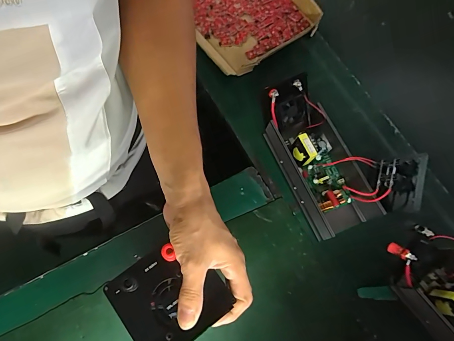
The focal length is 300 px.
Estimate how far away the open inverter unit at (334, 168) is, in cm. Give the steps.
Endpoints: (302, 73), (376, 217)
Actual size ≈ 28.7 cm
Size in pixels = sqrt((376 - 302)^2 + (217 - 73)^2) = 162 px
Distance = focal length * actual size / size in pixels = 300 * 28.7 / 162 = 53.1 cm
